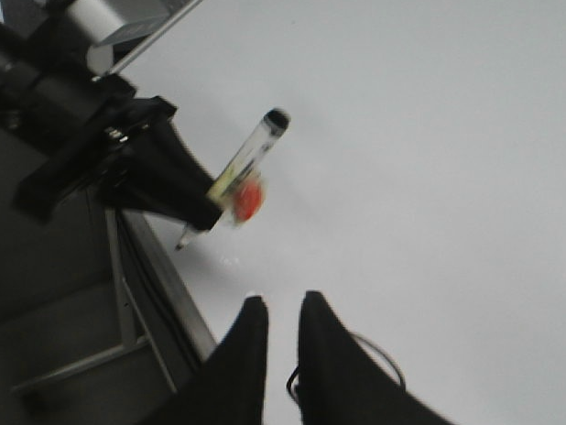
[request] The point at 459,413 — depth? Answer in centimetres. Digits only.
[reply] 32.1
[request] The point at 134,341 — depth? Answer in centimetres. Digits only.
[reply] 122.8
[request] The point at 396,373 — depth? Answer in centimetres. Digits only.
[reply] 34.8
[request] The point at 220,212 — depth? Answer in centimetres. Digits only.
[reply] 28.2
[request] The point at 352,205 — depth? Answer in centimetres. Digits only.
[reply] 41.9
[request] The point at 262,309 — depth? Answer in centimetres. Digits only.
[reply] 10.8
